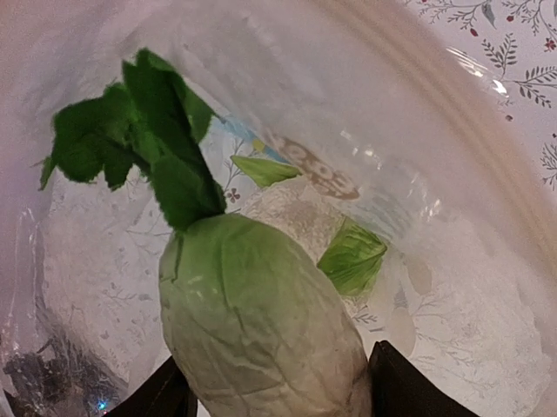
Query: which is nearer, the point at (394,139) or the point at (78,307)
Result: the point at (394,139)
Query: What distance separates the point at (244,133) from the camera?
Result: 288 mm
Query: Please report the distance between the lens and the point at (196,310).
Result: 70 mm
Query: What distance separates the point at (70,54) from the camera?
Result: 448 mm
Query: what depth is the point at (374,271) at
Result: 231 mm
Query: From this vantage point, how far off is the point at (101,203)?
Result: 378 mm
